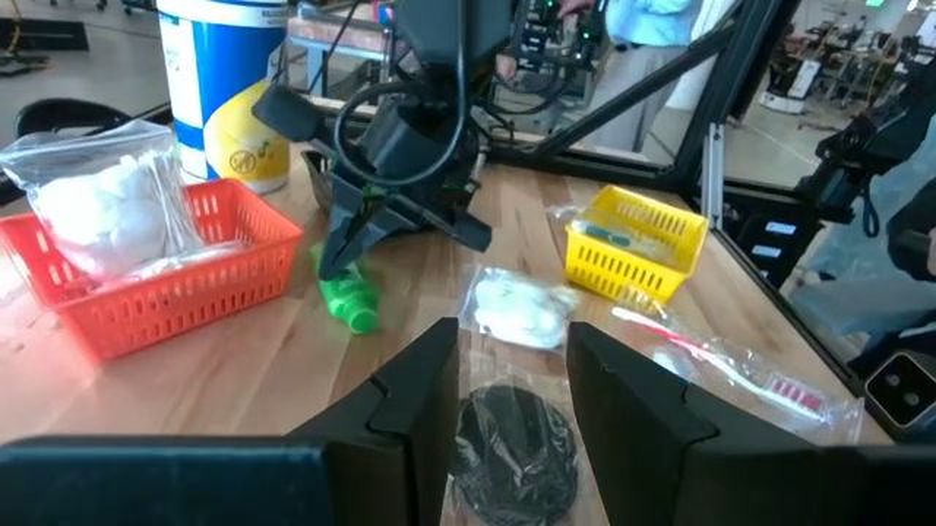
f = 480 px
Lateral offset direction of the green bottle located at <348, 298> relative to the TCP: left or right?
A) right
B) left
B)
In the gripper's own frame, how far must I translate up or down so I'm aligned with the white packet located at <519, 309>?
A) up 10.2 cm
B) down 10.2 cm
B)
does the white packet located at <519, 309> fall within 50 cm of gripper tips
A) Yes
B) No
A)
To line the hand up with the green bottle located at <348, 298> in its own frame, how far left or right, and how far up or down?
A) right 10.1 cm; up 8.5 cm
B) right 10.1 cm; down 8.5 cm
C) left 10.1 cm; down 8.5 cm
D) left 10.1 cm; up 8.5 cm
C)
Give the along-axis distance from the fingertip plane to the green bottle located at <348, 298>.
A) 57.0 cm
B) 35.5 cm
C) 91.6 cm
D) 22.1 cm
D)
